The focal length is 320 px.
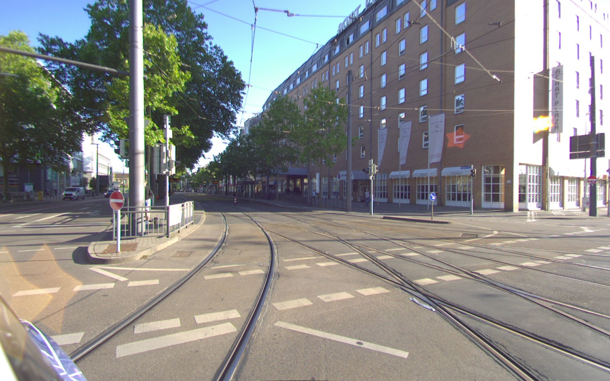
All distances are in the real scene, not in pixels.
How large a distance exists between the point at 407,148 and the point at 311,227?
17.5m

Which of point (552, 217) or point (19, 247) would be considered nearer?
point (19, 247)

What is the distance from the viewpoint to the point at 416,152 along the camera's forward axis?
34709 mm

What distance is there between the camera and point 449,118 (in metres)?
30.9

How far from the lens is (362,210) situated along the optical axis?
111 feet

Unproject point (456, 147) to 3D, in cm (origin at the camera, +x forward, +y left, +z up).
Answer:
(3017, -1489, 388)

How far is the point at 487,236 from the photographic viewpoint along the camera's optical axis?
12.5 metres

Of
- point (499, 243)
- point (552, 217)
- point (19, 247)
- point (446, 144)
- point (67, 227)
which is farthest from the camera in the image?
point (446, 144)

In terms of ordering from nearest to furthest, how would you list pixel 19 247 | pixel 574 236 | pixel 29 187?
pixel 19 247, pixel 574 236, pixel 29 187

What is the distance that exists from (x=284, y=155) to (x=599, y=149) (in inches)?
1054

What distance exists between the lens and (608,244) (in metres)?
10.4

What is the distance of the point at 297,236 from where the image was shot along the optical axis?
1174 cm

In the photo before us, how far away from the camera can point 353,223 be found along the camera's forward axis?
17.7 metres

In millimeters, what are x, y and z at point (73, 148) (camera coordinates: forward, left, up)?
(43697, 31224, 5544)

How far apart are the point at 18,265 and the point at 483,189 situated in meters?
30.4

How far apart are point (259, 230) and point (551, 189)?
28109mm

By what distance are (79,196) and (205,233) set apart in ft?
165

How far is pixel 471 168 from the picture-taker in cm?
2862

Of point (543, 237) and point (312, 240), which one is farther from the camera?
point (543, 237)

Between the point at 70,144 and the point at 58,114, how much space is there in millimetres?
4490

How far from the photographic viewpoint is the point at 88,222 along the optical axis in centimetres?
1669

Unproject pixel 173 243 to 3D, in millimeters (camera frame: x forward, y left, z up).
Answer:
(9031, 3599, -1510)

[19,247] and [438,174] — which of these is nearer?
[19,247]
